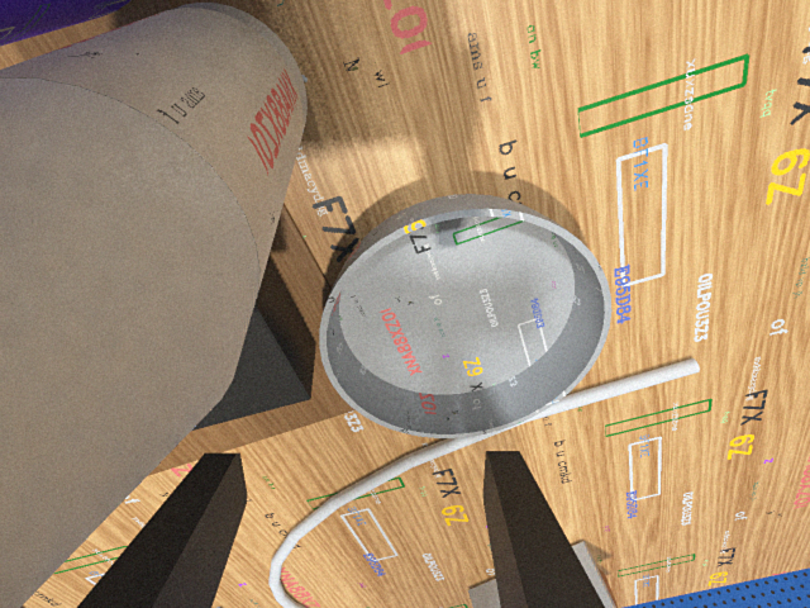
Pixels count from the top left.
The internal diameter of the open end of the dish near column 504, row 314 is 10.3 cm.
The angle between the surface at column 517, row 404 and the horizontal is 79 deg.
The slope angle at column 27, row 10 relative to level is 90 deg.
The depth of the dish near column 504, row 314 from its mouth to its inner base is 2.0 cm.
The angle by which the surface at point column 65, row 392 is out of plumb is 21 deg.
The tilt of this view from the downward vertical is 36 deg.
